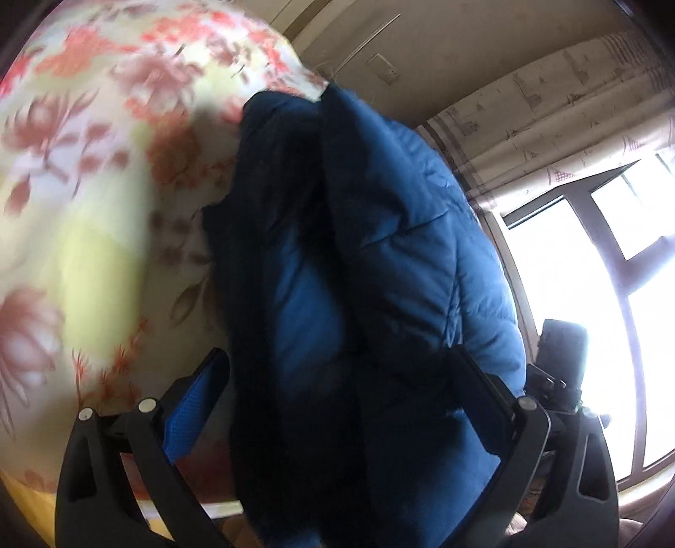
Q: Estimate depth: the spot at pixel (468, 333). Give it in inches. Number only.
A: 4.1
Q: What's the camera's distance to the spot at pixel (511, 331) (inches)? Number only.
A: 4.3
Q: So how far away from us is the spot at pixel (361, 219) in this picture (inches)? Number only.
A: 4.2
